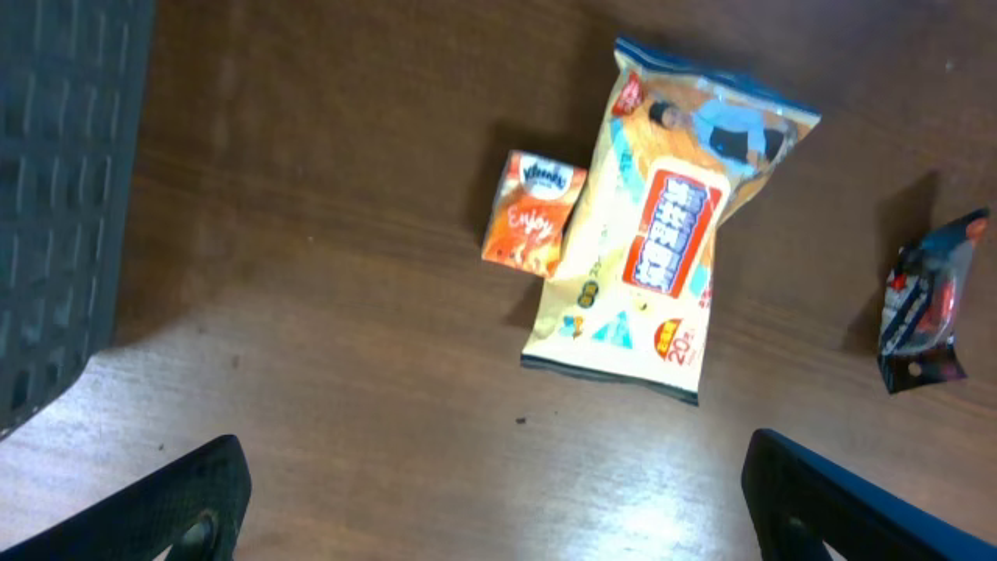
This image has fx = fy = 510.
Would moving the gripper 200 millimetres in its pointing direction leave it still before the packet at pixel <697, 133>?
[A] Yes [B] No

A

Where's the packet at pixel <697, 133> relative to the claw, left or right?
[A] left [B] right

B

